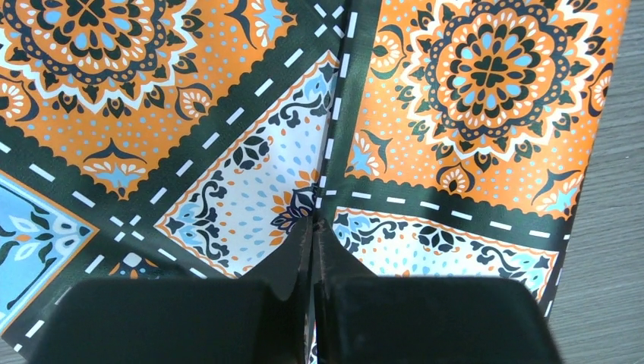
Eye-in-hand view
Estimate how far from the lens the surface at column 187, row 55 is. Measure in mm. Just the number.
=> 121
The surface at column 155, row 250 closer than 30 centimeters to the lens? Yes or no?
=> Yes
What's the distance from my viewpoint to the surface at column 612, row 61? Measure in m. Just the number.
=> 0.123
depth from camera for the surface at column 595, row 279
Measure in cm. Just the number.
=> 18.2
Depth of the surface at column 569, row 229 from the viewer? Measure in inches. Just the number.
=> 5.5
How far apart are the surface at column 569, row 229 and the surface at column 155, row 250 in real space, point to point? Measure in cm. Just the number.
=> 17.8
